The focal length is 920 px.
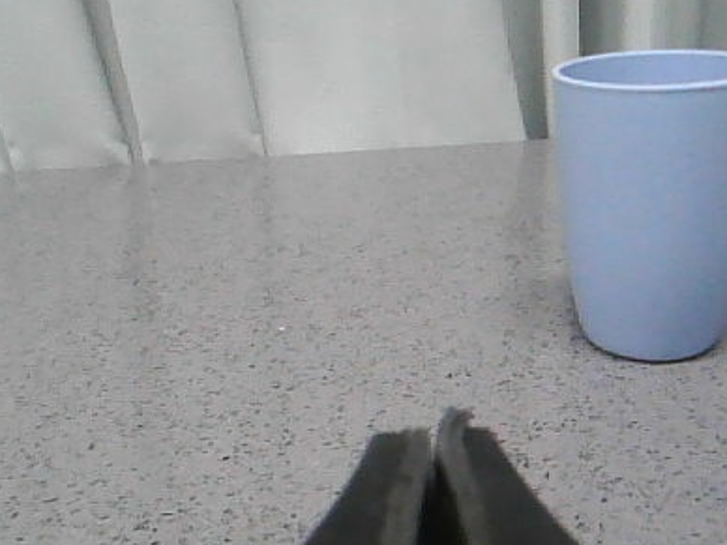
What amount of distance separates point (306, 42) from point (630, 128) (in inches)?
16.09

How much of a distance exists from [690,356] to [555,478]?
9.7 centimetres

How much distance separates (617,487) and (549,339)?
0.348 feet

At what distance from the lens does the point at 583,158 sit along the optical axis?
319mm

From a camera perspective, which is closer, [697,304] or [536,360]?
[697,304]

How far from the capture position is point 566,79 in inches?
12.45

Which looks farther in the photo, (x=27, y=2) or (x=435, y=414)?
(x=27, y=2)

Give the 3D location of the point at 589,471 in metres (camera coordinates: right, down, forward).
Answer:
(0.070, 0.061, 0.280)

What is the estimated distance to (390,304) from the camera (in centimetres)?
41.5

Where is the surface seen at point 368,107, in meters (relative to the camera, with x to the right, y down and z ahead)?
(0.004, -0.123, 0.685)

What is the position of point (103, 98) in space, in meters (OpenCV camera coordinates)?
(-0.186, -0.125, 0.680)

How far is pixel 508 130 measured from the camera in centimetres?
68.7

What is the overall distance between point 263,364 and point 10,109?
0.41 m

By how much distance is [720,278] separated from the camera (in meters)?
0.33

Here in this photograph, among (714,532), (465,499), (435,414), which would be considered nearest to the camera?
(465,499)

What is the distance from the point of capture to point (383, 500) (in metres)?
0.10

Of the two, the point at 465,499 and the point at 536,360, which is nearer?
the point at 465,499

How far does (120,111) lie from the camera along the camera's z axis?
0.69m

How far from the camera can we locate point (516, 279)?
1.420ft

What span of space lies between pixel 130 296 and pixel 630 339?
0.24 meters

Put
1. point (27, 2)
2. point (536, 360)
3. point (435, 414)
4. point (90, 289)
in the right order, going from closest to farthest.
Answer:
1. point (435, 414)
2. point (536, 360)
3. point (90, 289)
4. point (27, 2)

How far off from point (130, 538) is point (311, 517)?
52mm

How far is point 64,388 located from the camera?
364 mm
